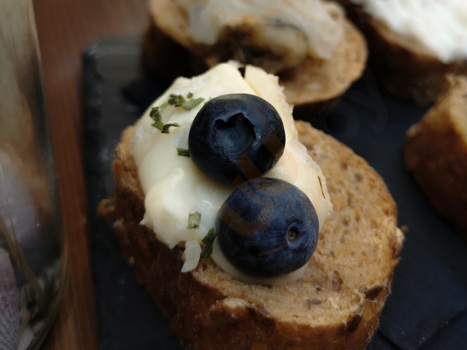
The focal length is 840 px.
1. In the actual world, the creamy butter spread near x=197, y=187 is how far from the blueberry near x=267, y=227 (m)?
0.014m
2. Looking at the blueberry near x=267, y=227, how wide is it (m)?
0.015m
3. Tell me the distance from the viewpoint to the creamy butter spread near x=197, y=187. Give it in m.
0.133m
